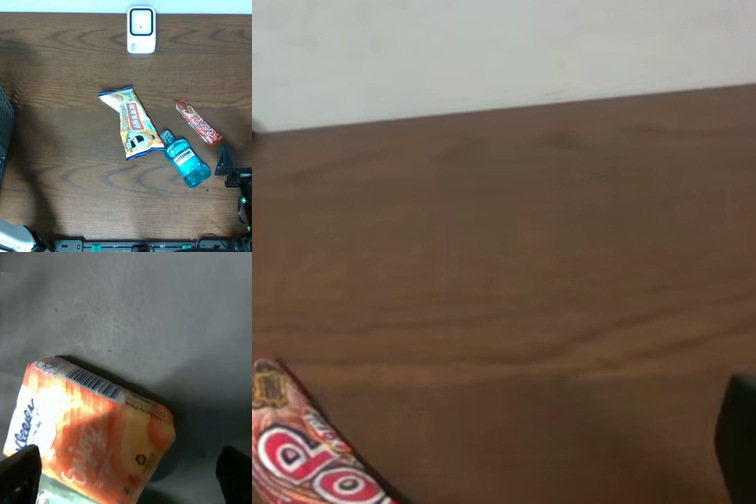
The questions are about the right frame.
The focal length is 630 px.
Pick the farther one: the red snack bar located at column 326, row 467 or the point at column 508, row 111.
the point at column 508, row 111
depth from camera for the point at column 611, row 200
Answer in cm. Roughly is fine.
45 centimetres
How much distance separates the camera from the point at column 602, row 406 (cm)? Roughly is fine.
31 centimetres
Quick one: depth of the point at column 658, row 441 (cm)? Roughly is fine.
29 centimetres
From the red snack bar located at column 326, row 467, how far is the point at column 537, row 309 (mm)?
151 millimetres
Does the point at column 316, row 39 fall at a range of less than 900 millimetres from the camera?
yes
